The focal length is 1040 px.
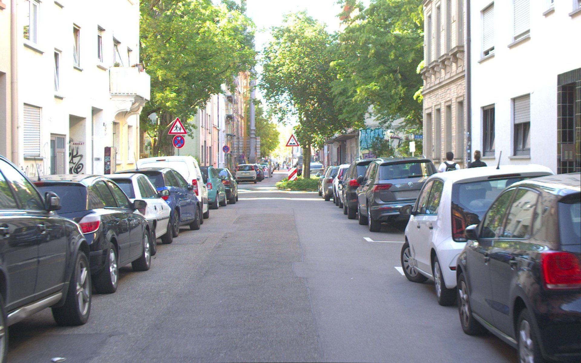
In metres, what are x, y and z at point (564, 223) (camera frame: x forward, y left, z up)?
(6.67, -1.78, -0.29)

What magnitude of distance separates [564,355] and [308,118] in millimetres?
57741

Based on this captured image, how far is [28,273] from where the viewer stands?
307 inches

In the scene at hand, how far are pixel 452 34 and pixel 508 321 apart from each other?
97.0 feet

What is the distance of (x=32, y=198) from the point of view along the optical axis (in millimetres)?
8424

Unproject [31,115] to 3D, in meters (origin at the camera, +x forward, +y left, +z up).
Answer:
(24.55, 6.09, 1.47)

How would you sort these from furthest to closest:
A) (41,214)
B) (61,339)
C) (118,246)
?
(118,246), (61,339), (41,214)

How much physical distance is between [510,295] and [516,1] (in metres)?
19.3

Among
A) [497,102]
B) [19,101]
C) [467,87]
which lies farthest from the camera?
[467,87]

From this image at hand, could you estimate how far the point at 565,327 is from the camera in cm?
653

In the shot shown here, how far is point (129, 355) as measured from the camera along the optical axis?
333 inches

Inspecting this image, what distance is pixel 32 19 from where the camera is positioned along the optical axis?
24.9m

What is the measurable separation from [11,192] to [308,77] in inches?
1988

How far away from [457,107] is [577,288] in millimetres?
29600

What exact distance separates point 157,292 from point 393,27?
1486 inches

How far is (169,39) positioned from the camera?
50031mm

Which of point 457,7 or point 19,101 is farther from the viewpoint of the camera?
point 457,7

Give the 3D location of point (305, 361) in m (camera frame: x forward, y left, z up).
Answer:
(7.96, -0.13, -1.40)

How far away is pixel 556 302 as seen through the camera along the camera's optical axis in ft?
21.8

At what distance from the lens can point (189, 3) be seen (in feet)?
191

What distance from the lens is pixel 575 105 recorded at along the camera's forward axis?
67.9ft

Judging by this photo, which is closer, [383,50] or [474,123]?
[474,123]

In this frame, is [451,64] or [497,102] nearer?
[497,102]
